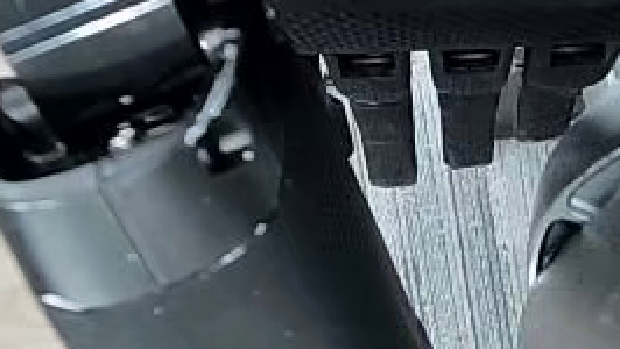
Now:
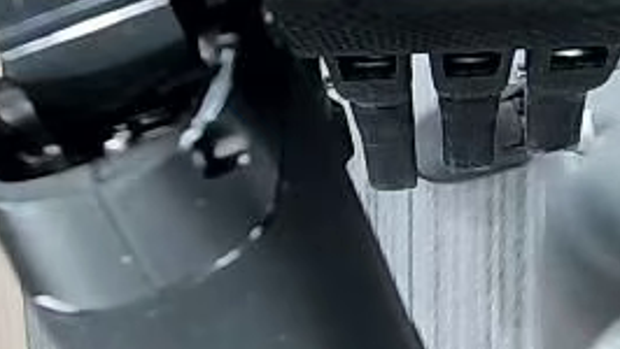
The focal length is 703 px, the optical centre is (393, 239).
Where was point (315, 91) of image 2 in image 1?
on the gripper
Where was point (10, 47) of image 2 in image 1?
on the gripper
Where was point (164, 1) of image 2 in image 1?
on the gripper
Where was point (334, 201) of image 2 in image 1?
on the gripper
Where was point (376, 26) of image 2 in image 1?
on the gripper
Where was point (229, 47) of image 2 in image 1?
on the gripper
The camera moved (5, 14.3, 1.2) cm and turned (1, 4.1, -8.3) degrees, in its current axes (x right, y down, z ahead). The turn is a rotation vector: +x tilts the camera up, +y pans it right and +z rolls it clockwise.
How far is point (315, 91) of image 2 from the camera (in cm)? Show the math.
Match in image 1: it moves with the camera, so can't triangulate
Depth ≈ 7.2 cm
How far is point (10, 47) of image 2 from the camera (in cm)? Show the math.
Match in image 1: it moves with the camera, so can't triangulate
Depth ≈ 5.8 cm
